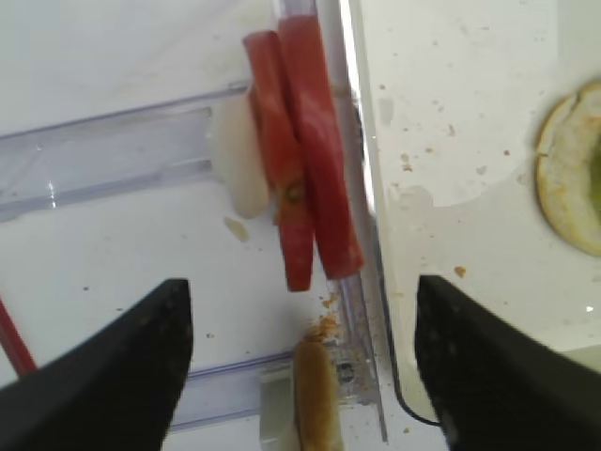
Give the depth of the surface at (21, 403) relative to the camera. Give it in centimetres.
6.4 cm.
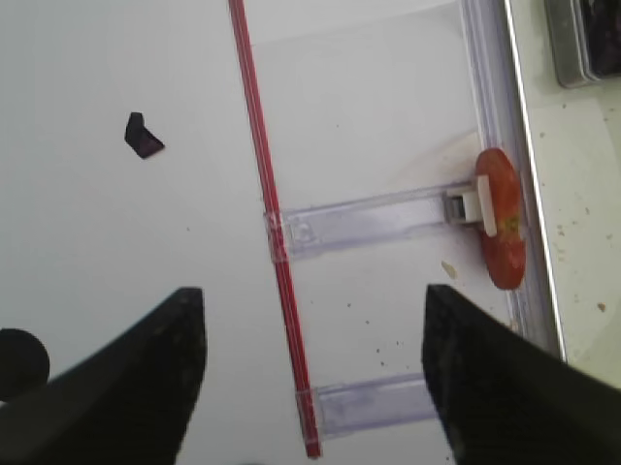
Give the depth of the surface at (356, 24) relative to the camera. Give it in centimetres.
34.9 cm.
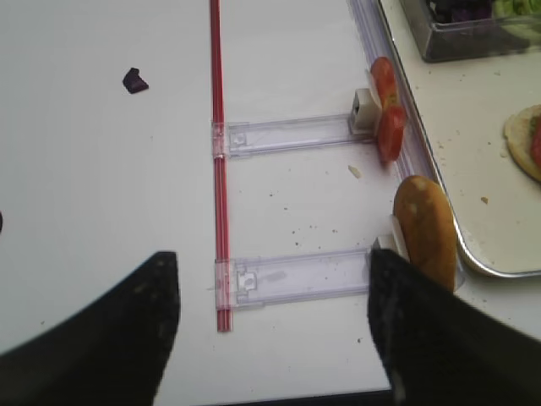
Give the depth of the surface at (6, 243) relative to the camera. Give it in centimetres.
35.7 cm.
